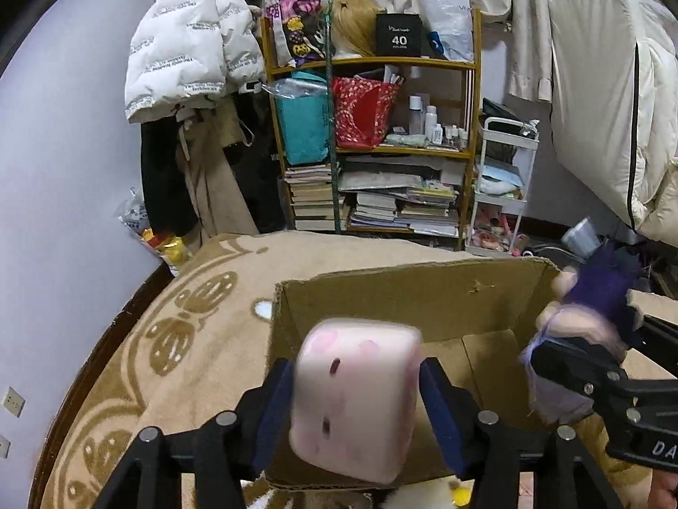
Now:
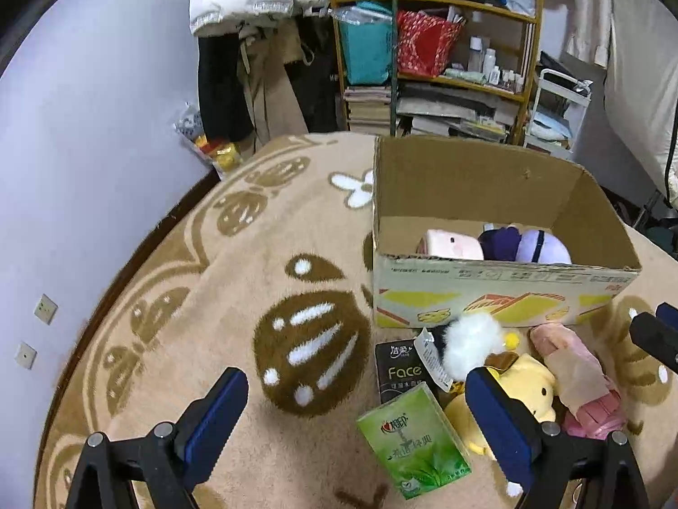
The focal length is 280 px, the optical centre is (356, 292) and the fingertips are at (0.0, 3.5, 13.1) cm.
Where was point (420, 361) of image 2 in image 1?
out of view
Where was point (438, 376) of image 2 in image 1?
out of view
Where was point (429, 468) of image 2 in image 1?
out of view
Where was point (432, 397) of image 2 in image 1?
out of view
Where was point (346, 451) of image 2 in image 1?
out of view
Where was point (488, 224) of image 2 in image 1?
[433, 348]
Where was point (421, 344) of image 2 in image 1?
out of view
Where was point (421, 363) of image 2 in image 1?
out of view
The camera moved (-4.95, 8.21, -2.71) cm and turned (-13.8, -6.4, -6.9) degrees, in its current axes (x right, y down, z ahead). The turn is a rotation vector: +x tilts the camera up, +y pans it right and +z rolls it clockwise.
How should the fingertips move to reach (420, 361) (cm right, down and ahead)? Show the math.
Same point in image 1: out of view, so can't triangulate
Depth by eye ≈ 21.5 cm
Right of the camera ≈ 5.1 cm
Down from the camera ≈ 5.6 cm
Offset = (right, down, depth) - fingertips = (5.1, 5.6, 21.5) - (0.0, 3.5, 13.1) = (5.1, 2.1, 8.4) cm
Between the fingers? no
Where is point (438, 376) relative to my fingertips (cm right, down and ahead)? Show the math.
Same point in image 1: out of view, so can't triangulate
Depth by eye ≈ 19.9 cm
Right of the camera ≈ 6.2 cm
Down from the camera ≈ 6.4 cm
Offset = (right, down, depth) - fingertips = (6.2, 6.4, 19.9) - (0.0, 3.5, 13.1) = (6.2, 2.9, 6.8) cm
Between the fingers? no
